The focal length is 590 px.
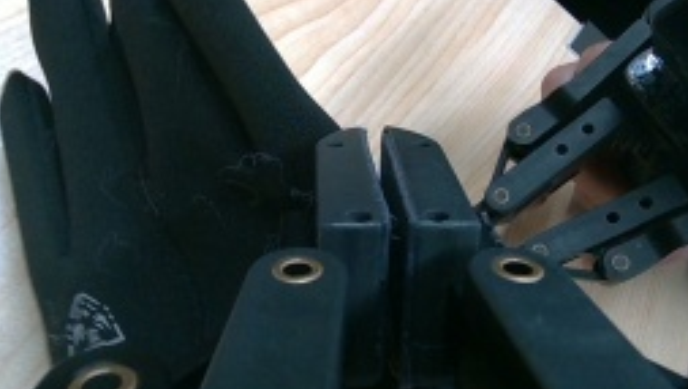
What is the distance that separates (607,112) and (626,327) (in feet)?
0.376

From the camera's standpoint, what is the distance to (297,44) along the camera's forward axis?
0.831 ft

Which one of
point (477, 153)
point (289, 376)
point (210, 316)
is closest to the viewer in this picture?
point (289, 376)

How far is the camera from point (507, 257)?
0.263ft

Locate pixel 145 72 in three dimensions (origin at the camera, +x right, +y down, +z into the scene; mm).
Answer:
(-59, -36, 174)

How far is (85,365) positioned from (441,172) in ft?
0.204

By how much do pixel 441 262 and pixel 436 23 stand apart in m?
0.256

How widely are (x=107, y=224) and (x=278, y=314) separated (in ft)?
0.340

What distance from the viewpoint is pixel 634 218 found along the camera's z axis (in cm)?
17.6

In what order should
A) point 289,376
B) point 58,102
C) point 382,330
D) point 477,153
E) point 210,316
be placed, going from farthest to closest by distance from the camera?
point 477,153 > point 58,102 > point 210,316 > point 382,330 > point 289,376

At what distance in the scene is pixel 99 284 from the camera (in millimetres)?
145

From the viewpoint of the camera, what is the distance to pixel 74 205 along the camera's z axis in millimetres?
159

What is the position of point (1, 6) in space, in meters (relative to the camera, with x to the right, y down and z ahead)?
(-0.114, -0.062, 0.193)

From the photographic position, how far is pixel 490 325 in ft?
0.229

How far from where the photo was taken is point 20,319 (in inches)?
5.84

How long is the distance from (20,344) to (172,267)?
4.1 centimetres

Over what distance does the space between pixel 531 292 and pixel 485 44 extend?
0.280 meters

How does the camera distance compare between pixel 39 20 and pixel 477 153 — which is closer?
pixel 39 20

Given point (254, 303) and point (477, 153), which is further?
point (477, 153)

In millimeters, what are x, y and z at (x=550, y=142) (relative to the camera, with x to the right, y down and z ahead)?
(67, -17, 191)

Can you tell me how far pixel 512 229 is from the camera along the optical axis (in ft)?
0.841

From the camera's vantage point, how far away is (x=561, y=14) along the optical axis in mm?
398
